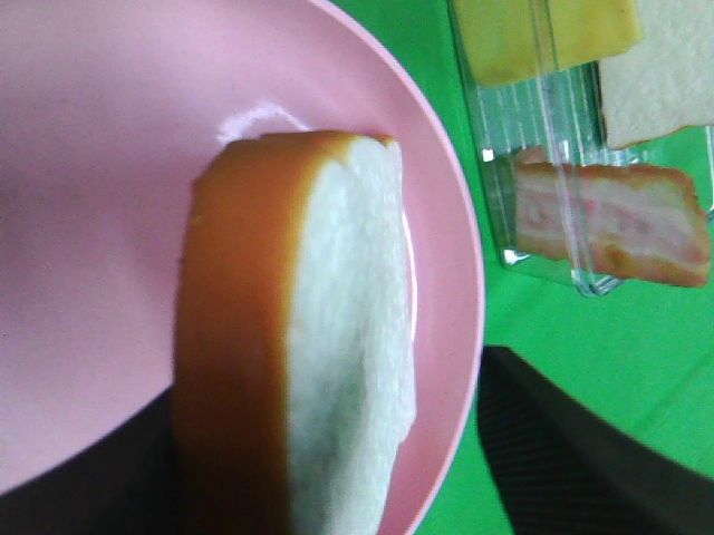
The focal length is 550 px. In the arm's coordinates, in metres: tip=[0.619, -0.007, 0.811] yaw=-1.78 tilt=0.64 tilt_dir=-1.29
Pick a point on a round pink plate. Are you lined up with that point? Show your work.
Round pink plate: pixel (125, 94)
Spot straight below the gripper: (225, 322)
Offset right in the picture ≈ -0.030 m
Offset up in the picture ≈ 0.070 m
Picture right, in the arm's axes = (cos(yaw), sin(yaw)) = (cos(-1.78), sin(-1.78)) = (-0.208, -0.978)
Picture up, in the arm's axes = (-sin(yaw), cos(yaw)) = (0.978, -0.208)
Move = offset right × picture right + offset up × picture up = -0.030 × (-0.208, -0.978) + 0.070 × (0.978, -0.208) = (0.075, 0.015) m
Target = tip + move = (0.619, -0.007) + (0.075, 0.015) = (0.694, 0.008) m
Distance to move = √(0.075² + 0.015²) = 0.076 m
Lined up (within 0.02 m)? 0.076 ≥ 0.02, so no
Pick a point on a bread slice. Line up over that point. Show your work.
Bread slice: pixel (261, 373)
Spot straight below the gripper: (225, 322)
Offset right in the picture ≈ -0.038 m (measured in the arm's xy plane; from this camera angle, the point appears right of the landing spot)
Offset up in the picture ≈ 0.019 m (measured in the arm's xy plane; from this camera angle, the point appears below the landing spot)
Picture right, in the arm's axes = (cos(yaw), sin(yaw)) = (cos(-1.78), sin(-1.78)) = (-0.208, -0.978)
Picture up, in the arm's axes = (-sin(yaw), cos(yaw)) = (0.978, -0.208)
Move = offset right × picture right + offset up × picture up = -0.038 × (-0.208, -0.978) + 0.019 × (0.978, -0.208) = (0.026, 0.033) m
Target = tip + move = (0.619, -0.007) + (0.026, 0.033) = (0.645, 0.026) m
Distance to move = √(0.026² + 0.033²) = 0.042 m
Lined up before moving (within 0.02 m)? 0.042 ≥ 0.02, so no
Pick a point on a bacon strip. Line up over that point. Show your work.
Bacon strip: pixel (645, 233)
Spot straight below the gripper: (225, 322)
Offset right in the picture ≈ 0.128 m
Offset up in the picture ≈ 0.031 m
Picture right, in the arm's axes = (cos(yaw), sin(yaw)) = (cos(-1.78), sin(-1.78)) = (-0.208, -0.978)
Picture up, in the arm's axes = (-sin(yaw), cos(yaw)) = (0.978, -0.208)
Move = offset right × picture right + offset up × picture up = 0.128 × (-0.208, -0.978) + 0.031 × (0.978, -0.208) = (0.004, -0.132) m
Target = tip + move = (0.619, -0.007) + (0.004, -0.132) = (0.623, -0.139) m
Distance to move = √(0.004² + (-0.132)²) = 0.132 m
Lined up before moving (within 0.02 m)? 0.132 ≥ 0.02, so no
